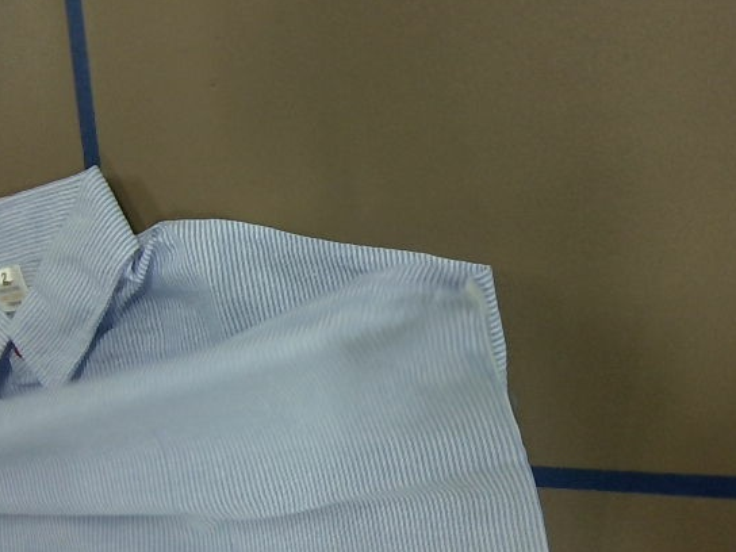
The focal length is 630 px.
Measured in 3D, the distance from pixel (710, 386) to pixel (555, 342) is 0.06 meters.
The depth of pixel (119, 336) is 0.33 meters.
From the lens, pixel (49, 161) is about 0.33 meters away.
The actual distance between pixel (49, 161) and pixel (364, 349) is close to 0.20 meters.
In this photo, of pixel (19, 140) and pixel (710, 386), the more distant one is pixel (19, 140).
